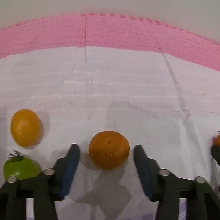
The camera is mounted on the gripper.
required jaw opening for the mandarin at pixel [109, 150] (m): 0.04
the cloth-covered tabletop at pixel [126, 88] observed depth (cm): 17
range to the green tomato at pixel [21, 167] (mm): 89
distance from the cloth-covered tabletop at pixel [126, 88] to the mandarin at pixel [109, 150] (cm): 9
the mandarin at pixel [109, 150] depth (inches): 4
